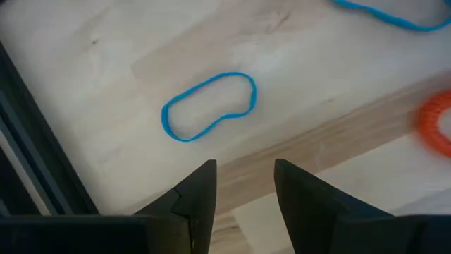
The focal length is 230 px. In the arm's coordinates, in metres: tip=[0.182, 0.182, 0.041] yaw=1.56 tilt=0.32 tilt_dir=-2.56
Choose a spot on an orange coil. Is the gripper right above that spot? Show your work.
Orange coil: pixel (434, 123)
Going straight down, the gripper lands at: (255, 150)
Error right in the image ~ 0.110 m
Error up in the image ~ 0.020 m
Image right, in the arm's axes = (cos(yaw), sin(yaw)) = (cos(1.56), sin(1.56)) = (0.011, 1.000)
Image up, in the arm's axes = (-sin(yaw), cos(yaw)) = (-1.000, 0.011)
Move = error right * image right + error up * image up = 0.110 * (0.011, 1.000) + 0.020 * (-1.000, 0.011) = (-0.019, 0.110) m
Goal = tip + move = (0.182, 0.182) + (-0.019, 0.110) = (0.163, 0.292) m
Distance to move = sqrt((-0.019)**2 + 0.110**2) = 0.112 m
Lined up (within 0.02 m)? 0.112 >= 0.02, so no
